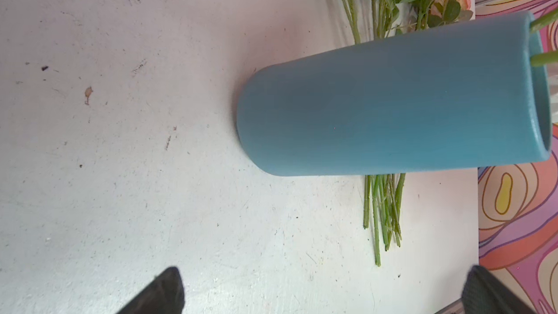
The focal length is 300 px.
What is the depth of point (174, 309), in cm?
9.1
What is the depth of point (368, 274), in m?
0.39
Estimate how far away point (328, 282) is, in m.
0.33
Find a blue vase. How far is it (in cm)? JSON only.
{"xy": [434, 99], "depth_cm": 14.8}
